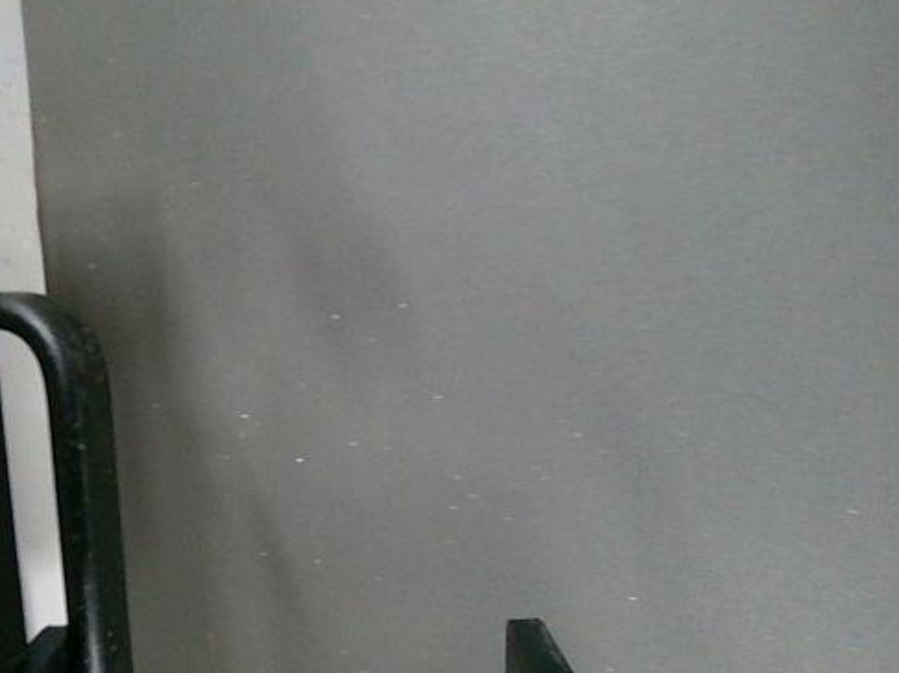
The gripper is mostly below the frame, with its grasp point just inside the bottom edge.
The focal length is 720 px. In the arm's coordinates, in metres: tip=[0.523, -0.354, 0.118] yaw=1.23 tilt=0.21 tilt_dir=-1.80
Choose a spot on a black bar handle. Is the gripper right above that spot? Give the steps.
Black bar handle: at (91, 504)
Going straight down, the gripper lands at: (385, 518)
Offset right in the picture ≈ -0.030 m
Offset up in the picture ≈ 0.047 m
Picture right, in the arm's axes = (cos(yaw), sin(yaw)) = (cos(1.23), sin(1.23)) = (0.334, 0.942)
Picture up, in the arm's axes = (-sin(yaw), cos(yaw)) = (-0.942, 0.334)
Move = offset right · picture right + offset up · picture up = -0.030 · (0.334, 0.942) + 0.047 · (-0.942, 0.334) = (-0.054, -0.013) m
New position = tip + move = (0.523, -0.354) + (-0.054, -0.013) = (0.469, -0.367) m
Length of the move = √((-0.054)² + (-0.013)²) = 0.056 m
Lined up (within 0.02 m)? 0.056 ≥ 0.02, so no
